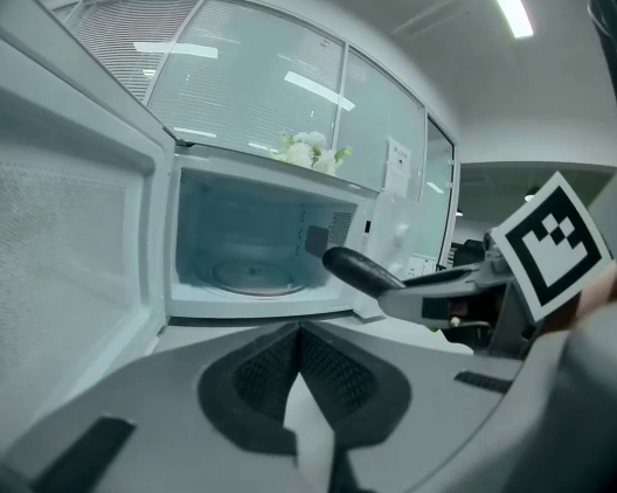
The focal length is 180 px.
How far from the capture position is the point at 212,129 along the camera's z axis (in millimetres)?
700

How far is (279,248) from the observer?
540mm

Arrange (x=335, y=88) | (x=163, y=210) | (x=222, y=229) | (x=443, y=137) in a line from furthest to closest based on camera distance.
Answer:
(x=443, y=137)
(x=335, y=88)
(x=222, y=229)
(x=163, y=210)

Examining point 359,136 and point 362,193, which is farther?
point 359,136

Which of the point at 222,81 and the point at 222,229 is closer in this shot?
the point at 222,229

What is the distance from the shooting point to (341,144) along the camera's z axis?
1.055 m

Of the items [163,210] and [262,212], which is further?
[262,212]

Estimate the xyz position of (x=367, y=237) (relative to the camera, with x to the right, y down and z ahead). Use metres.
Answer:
(0.111, -0.016, 0.324)

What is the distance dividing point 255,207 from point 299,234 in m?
0.151

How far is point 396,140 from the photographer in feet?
4.237

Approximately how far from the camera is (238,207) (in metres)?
0.460

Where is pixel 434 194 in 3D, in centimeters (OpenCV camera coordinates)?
(153.9, -61.5, 186.6)

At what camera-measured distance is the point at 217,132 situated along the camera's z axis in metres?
0.718

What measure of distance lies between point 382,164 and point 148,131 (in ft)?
4.833

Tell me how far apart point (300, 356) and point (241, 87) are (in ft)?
3.792

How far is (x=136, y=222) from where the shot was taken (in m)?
0.125

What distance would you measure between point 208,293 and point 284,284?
14.0 cm

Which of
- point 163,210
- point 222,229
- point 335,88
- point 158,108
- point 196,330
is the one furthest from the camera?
point 335,88

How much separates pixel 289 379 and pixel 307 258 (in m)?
0.370

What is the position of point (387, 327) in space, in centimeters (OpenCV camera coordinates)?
(16.0, 16.5, 32.9)

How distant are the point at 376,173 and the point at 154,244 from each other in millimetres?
1410

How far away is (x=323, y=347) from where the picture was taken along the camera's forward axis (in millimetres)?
86

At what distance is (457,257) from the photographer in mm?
2089
